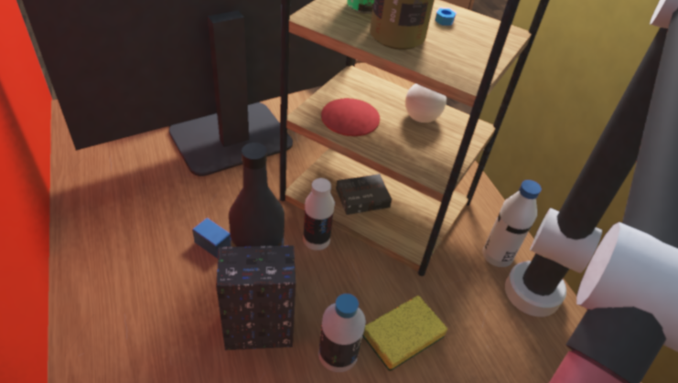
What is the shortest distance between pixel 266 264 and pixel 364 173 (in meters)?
0.407

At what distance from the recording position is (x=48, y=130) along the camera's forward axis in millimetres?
1056

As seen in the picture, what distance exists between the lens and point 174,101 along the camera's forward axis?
38.53 inches

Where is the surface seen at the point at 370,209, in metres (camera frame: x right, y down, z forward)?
(0.057, 0.033, 0.976)

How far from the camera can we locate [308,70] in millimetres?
1096

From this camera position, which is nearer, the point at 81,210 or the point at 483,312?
the point at 483,312

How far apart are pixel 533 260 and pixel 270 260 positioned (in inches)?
16.62

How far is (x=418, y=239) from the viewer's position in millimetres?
943

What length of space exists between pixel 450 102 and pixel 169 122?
65.43 inches

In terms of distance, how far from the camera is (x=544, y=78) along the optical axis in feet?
4.343

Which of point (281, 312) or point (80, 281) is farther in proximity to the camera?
point (80, 281)

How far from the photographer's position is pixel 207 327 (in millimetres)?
805

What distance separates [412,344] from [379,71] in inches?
29.91

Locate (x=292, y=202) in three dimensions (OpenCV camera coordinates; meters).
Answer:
(-0.087, 0.021, 0.995)

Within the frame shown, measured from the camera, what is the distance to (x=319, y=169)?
41.19 inches

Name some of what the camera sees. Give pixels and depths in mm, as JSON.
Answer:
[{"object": "monitor", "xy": [175, 61], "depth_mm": 926}, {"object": "box", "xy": [256, 296], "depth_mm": 689}, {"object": "block", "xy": [210, 237], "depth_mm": 881}, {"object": "bottle", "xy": [341, 334], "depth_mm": 704}]

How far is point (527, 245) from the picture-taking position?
0.978m

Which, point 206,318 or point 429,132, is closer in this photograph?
point 206,318
